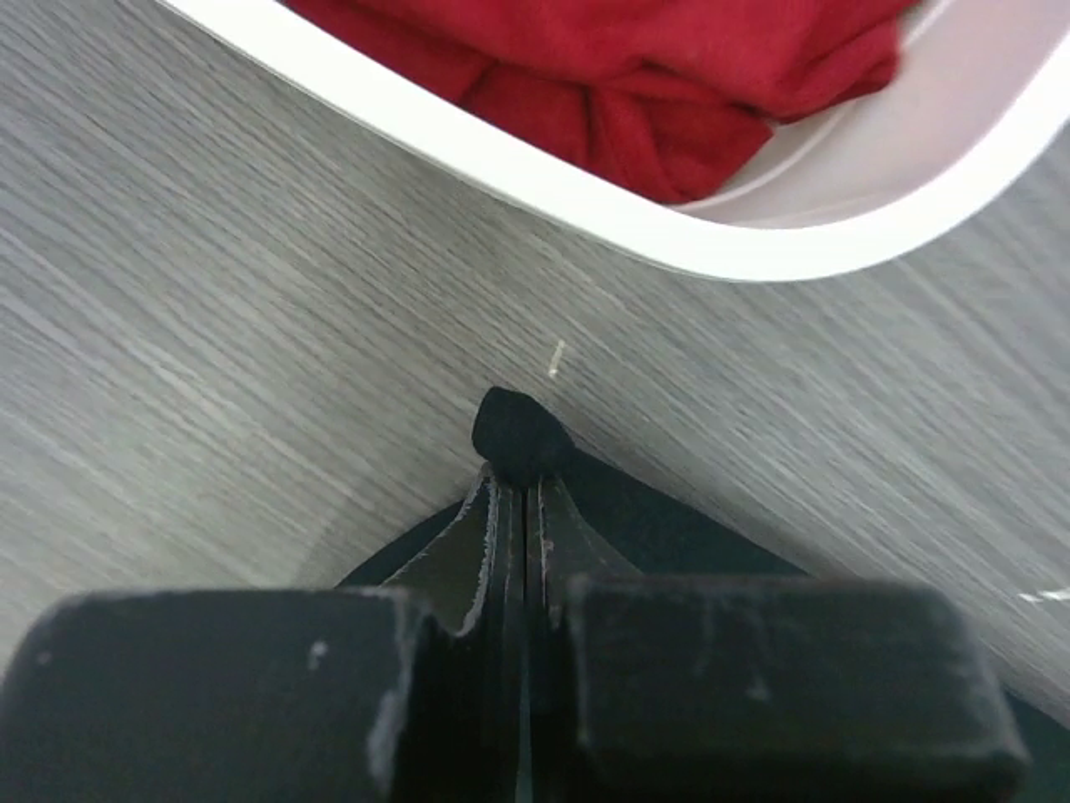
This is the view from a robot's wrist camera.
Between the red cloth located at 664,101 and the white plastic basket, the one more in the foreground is the white plastic basket.
